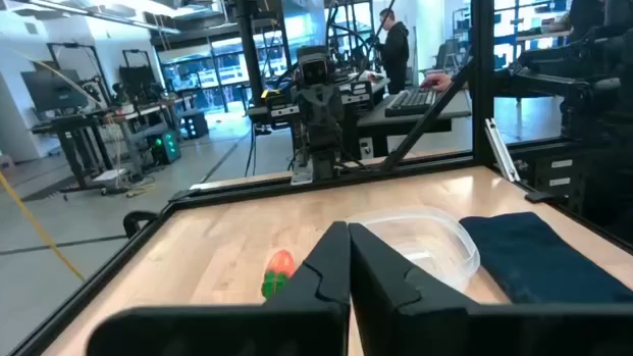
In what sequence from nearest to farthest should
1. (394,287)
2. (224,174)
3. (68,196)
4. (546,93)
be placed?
(394,287) → (546,93) → (224,174) → (68,196)

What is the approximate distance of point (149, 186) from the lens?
372.2 centimetres

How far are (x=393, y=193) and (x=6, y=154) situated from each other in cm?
628.4

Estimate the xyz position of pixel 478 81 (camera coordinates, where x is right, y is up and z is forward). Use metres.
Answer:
(0.336, 0.200, 0.677)

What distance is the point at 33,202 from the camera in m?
3.910

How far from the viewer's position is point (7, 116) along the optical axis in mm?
4682

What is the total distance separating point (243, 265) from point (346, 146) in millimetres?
631

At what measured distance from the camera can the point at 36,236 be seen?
115.93 inches

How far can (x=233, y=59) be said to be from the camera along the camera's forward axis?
15.645 feet

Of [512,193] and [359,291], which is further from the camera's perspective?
[512,193]

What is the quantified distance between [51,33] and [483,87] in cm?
579.6

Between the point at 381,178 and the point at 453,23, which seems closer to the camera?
the point at 381,178

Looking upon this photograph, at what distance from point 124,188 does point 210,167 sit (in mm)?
952

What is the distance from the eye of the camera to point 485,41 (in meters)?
0.648

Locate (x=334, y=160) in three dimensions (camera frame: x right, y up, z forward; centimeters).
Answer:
(4.3, 4.0, 76.8)

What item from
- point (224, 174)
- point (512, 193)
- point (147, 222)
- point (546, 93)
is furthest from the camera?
point (224, 174)

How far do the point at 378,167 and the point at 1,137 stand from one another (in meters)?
6.164

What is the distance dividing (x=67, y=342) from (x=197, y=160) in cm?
426.1

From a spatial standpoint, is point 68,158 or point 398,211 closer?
point 398,211

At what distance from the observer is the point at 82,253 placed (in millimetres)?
2471

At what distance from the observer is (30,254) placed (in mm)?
2596

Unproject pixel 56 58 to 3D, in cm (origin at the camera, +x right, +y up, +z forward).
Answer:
(-295.3, 135.4, 376.6)

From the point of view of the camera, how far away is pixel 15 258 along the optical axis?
8.383 ft
